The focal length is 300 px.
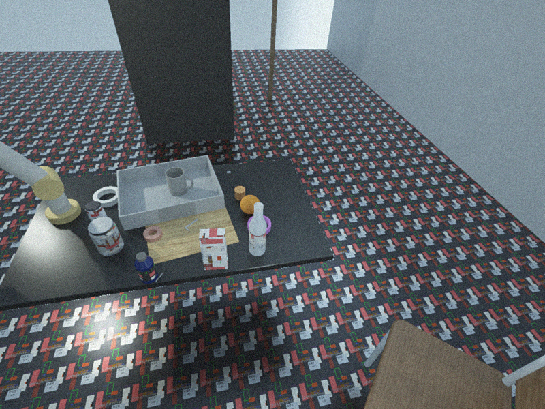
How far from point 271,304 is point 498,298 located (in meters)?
1.389

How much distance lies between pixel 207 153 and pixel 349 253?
61.70 inches

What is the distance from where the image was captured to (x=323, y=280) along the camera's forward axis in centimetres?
183.4

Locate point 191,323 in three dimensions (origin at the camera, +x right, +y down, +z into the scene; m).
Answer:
(-0.434, 0.639, 1.596)

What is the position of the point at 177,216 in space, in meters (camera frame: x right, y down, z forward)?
(-0.386, 0.048, 1.206)

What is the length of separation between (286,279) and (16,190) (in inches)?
84.88

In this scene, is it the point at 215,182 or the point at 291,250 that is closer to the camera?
the point at 291,250

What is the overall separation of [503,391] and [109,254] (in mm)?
1453

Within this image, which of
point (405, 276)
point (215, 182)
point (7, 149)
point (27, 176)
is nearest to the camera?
point (7, 149)

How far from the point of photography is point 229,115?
278.2 centimetres

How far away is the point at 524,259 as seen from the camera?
80.47 inches

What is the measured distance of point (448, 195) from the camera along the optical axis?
249.7cm

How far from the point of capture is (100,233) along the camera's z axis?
98.5 centimetres

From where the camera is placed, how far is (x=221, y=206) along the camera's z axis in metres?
1.261

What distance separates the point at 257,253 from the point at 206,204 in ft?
1.021

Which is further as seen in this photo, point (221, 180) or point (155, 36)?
point (155, 36)

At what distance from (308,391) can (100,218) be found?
1.187 meters

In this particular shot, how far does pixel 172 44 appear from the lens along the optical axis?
2.284 meters

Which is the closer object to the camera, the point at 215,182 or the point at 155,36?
the point at 215,182

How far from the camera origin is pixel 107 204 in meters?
1.235

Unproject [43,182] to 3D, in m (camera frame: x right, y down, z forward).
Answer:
(-0.798, -0.077, 1.033)

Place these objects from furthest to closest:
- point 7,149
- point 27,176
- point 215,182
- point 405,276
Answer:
1. point 405,276
2. point 215,182
3. point 27,176
4. point 7,149

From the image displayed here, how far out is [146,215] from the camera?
44.98 inches
